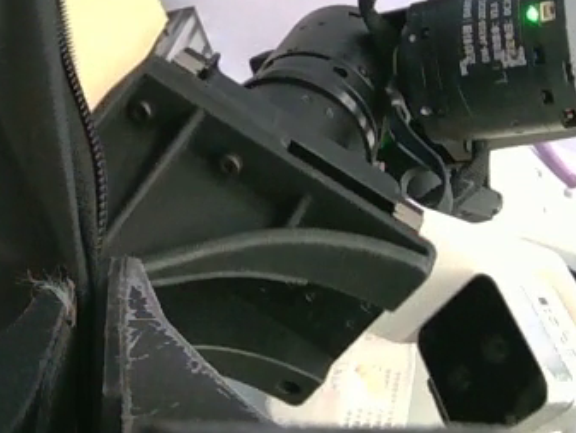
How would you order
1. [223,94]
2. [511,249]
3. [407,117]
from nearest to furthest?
[223,94], [511,249], [407,117]

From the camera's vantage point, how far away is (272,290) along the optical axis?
0.790 feet

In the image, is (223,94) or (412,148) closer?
(223,94)

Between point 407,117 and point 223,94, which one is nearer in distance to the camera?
point 223,94

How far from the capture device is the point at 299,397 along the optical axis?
258 millimetres

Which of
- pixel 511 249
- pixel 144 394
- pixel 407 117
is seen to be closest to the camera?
pixel 144 394

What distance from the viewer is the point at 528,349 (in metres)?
0.233

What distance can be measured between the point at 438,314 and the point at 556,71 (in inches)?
3.44

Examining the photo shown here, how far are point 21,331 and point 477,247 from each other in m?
0.174

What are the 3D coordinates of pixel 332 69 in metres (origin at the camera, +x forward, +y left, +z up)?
(0.271, -0.015, 0.053)

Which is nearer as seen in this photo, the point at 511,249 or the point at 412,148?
the point at 511,249

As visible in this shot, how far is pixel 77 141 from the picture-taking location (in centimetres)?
13.7

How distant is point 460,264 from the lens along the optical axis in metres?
0.242

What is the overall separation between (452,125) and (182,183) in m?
0.117

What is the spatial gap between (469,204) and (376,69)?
3.35 inches

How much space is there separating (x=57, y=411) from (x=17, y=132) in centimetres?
8.0

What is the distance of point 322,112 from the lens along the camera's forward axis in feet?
0.823

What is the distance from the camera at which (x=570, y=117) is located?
0.264 meters

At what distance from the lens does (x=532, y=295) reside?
24.6 centimetres

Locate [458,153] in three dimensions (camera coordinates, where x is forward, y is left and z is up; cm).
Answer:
(30.4, -6.5, 2.5)

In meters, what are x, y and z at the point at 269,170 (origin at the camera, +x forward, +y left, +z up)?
(0.204, 0.006, 0.013)

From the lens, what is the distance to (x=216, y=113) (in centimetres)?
20.0

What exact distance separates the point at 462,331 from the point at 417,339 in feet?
0.071
